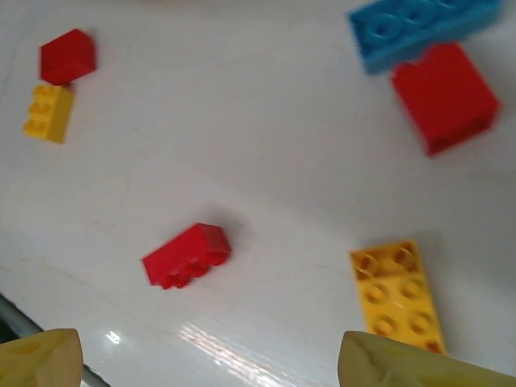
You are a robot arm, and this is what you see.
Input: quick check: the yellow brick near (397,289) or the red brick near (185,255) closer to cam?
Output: The yellow brick
